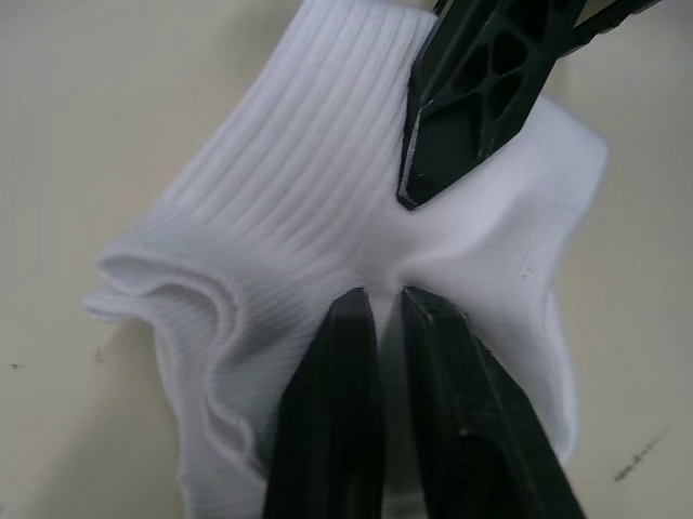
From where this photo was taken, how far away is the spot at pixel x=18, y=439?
~3.6 inches
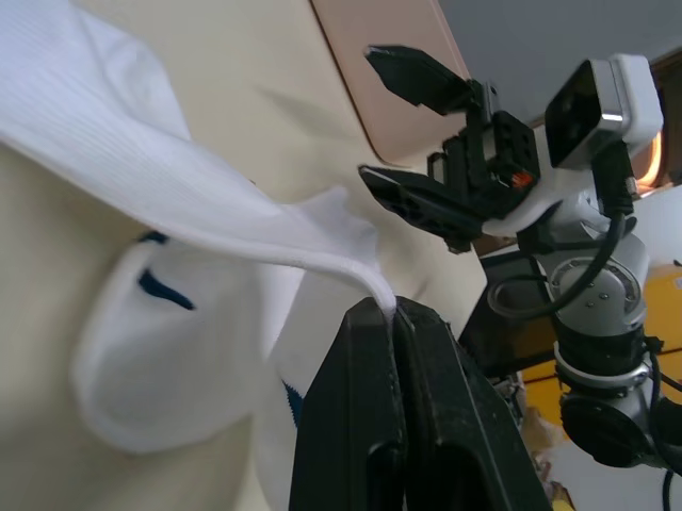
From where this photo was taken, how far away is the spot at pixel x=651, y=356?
~11.6 inches
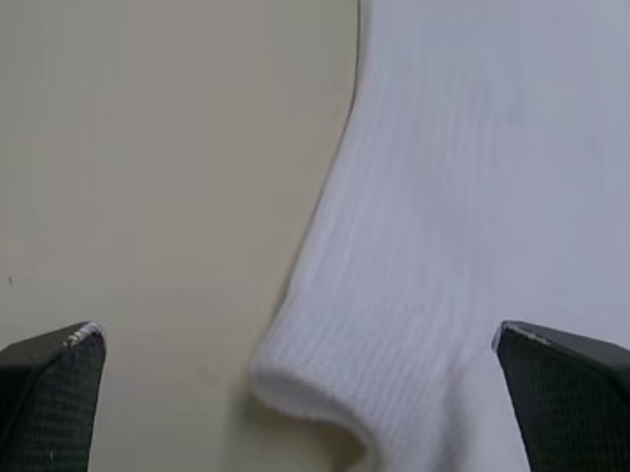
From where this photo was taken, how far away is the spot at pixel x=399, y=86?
~5.7 inches
